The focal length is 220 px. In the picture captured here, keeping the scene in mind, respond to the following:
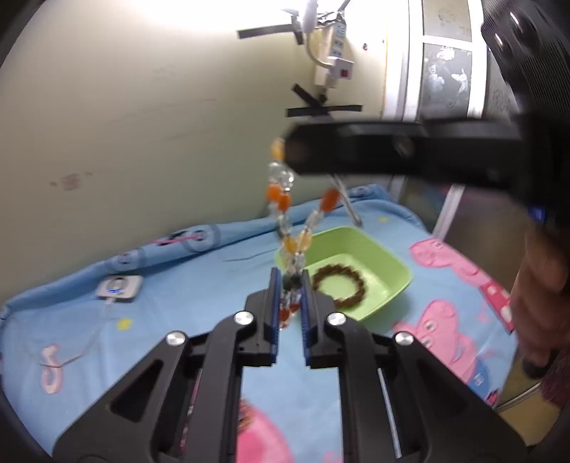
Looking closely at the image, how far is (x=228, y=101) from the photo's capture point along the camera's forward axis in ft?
1.049

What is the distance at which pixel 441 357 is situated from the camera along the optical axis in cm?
22.2

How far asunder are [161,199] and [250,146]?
189mm

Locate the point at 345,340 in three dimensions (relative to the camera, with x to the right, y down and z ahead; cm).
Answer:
(2.0, 3.9, 6.7)

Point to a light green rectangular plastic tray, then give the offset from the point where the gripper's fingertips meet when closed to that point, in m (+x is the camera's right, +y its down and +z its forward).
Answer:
(388, 256), offset (0.169, 0.016, 0.210)

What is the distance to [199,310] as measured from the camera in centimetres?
29.9

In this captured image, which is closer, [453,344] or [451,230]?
[453,344]

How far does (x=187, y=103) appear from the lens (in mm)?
283

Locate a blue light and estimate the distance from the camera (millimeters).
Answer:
(119, 288), 296 millimeters

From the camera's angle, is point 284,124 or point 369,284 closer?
point 369,284

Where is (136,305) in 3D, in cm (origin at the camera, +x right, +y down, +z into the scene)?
(-25.3, 13.2, 28.7)

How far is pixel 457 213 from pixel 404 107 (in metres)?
0.336

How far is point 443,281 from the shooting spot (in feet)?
1.130

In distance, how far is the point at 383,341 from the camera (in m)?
0.070

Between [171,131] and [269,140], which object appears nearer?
[171,131]

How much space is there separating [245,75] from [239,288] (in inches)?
14.17

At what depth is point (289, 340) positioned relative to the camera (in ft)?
0.883

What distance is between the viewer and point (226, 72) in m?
0.288

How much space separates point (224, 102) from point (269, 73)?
0.332ft
